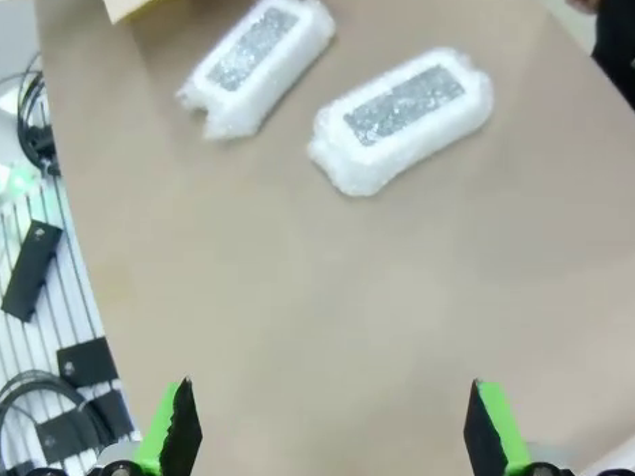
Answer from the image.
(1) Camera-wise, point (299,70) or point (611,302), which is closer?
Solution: Comparing how far point (299,70) and point (611,302) are from the camera, the nearer is point (611,302).
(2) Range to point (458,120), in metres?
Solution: Seen from the camera, point (458,120) lies at a depth of 0.421 meters.
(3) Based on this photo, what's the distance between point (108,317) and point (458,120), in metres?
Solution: Measured in 3D, the distance from point (108,317) to point (458,120) is 0.384 meters.
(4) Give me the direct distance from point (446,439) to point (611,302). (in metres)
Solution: The Euclidean distance from point (446,439) to point (611,302) measures 0.194 meters.
